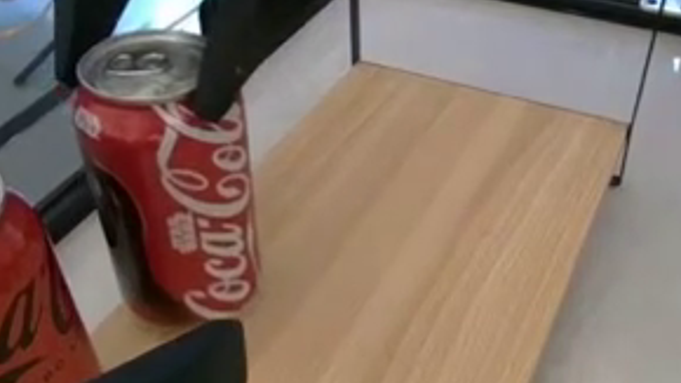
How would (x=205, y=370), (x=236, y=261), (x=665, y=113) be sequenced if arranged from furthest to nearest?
1. (x=665, y=113)
2. (x=236, y=261)
3. (x=205, y=370)

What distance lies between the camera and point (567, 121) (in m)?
0.485

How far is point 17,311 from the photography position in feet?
0.819

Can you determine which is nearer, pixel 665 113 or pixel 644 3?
pixel 665 113

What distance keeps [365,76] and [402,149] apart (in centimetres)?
9.0

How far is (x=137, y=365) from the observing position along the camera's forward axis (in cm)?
9.1

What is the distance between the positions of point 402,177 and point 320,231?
0.064m

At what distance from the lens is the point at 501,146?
18.38 inches

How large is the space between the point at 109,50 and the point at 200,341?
23.4 cm

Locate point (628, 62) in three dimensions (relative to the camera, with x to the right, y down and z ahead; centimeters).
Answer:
(24.8, -11.1, 63.6)

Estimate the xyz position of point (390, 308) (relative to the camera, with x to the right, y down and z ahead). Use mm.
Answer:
(25, 57, 369)

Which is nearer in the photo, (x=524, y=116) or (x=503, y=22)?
(x=524, y=116)

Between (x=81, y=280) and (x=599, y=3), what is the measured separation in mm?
513

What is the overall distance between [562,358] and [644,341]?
0.049 m

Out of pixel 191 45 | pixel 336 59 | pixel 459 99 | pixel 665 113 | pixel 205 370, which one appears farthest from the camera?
pixel 336 59

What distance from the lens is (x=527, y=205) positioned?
16.61 inches

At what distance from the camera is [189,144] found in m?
0.297

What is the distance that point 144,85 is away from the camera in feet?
0.966

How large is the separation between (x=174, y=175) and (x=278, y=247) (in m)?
0.115

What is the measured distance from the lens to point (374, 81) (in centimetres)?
53.4

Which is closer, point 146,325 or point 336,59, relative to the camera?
point 146,325

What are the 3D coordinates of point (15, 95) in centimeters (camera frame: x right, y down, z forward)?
(-95.2, -28.2, 237.6)

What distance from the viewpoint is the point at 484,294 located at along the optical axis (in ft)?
1.224
